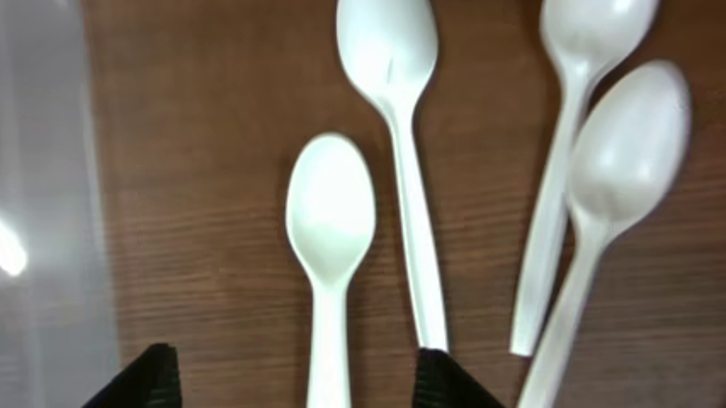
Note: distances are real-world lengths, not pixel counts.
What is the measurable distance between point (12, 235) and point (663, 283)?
25.4 cm

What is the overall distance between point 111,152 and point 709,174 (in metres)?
0.230

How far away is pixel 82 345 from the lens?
213 millimetres

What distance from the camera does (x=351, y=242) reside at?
0.688 feet

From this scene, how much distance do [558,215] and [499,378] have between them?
0.216ft

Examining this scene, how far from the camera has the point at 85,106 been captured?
209 mm

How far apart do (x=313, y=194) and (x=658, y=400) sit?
0.150 meters

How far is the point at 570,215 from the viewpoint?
0.218 m

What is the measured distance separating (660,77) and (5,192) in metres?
0.251

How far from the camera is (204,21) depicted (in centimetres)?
21.1

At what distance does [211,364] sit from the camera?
0.216 metres

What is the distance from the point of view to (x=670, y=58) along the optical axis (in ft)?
0.719

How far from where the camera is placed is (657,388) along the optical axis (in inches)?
8.79

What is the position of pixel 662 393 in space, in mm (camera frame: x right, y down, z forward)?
(110, 70, 223)

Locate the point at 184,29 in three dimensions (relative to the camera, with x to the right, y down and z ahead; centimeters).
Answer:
(-7.1, -7.0, 21.0)

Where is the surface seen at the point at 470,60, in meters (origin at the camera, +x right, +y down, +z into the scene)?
(0.041, -0.056, 0.216)

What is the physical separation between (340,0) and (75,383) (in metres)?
0.185

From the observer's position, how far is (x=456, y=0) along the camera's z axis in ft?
0.706
